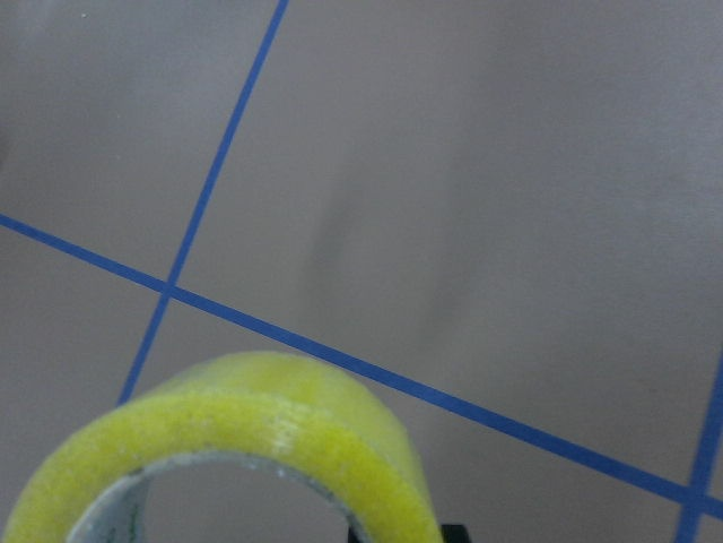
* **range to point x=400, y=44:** 0.43 m
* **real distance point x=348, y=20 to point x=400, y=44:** 0.06 m
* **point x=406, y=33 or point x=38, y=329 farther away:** Point x=38, y=329
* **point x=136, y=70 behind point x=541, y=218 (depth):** 0.18 m
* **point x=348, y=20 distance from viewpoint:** 0.46 m
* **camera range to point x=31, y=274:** 0.52 m
